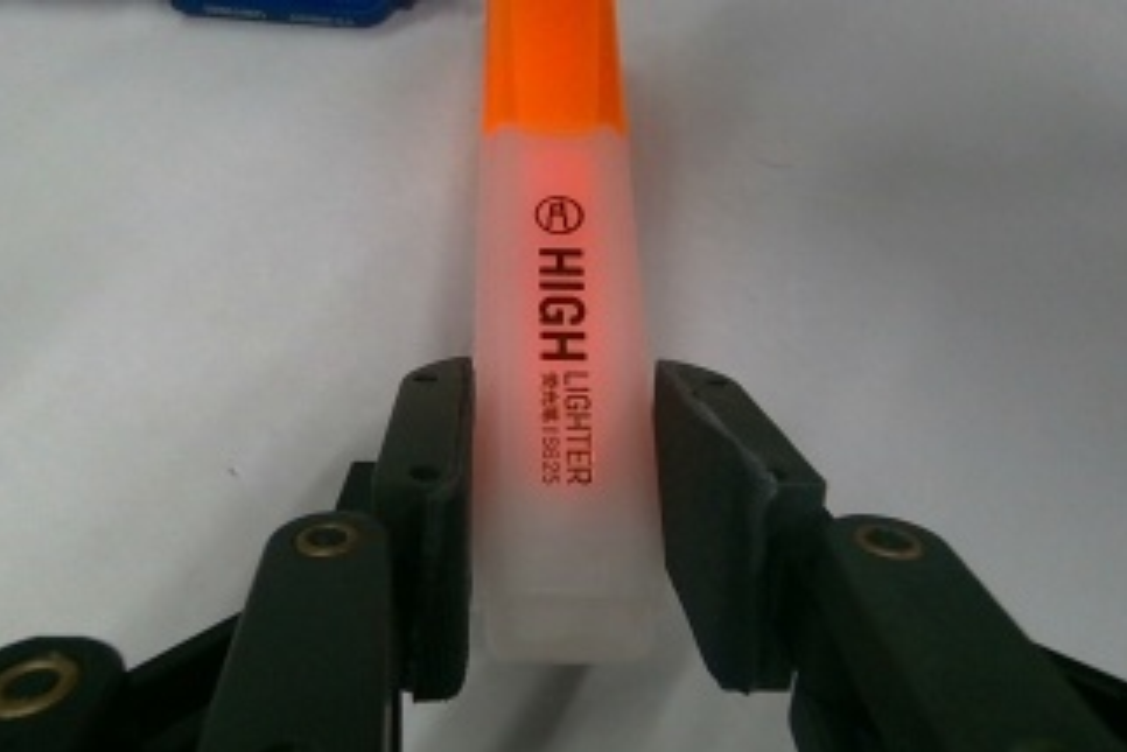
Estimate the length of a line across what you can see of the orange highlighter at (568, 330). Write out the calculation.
Real size ≈ 2.2 cm
Endpoints: (477, 330), (642, 330)
Size in the image = 642 − 477 = 165 px
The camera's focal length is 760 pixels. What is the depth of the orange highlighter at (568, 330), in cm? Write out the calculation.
Depth = focal length × real size ÷ size in the image = 760 × 2.2 ÷ 165 = 10.1 cm
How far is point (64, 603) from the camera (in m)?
0.11
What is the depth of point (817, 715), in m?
0.07
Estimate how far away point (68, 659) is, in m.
0.06
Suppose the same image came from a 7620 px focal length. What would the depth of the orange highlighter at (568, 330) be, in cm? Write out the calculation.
Depth = focal length × real size ÷ size in the image = 7620 × 2.2 ÷ 165 = 101.6 cm
